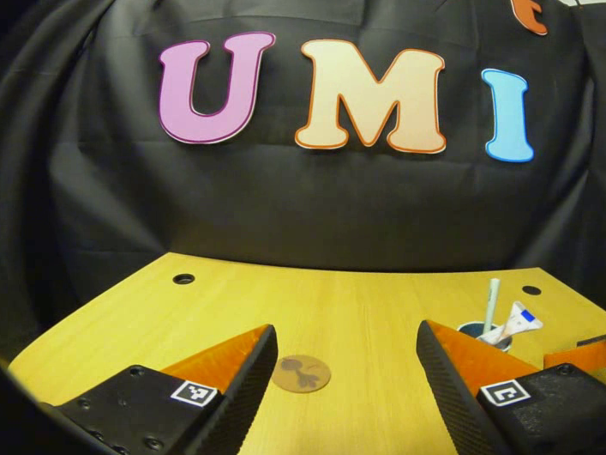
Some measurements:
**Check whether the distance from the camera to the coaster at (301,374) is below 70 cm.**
Yes

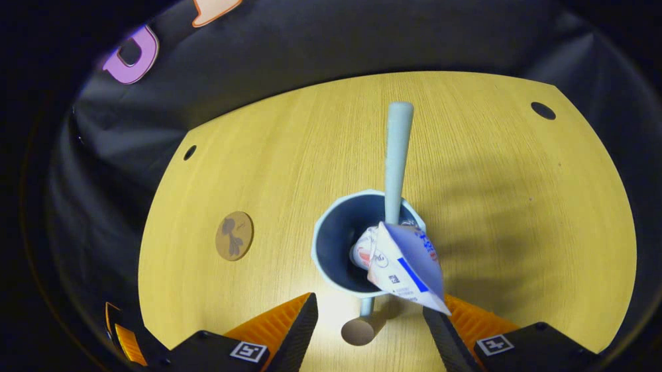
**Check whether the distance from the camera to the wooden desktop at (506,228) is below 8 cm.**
No

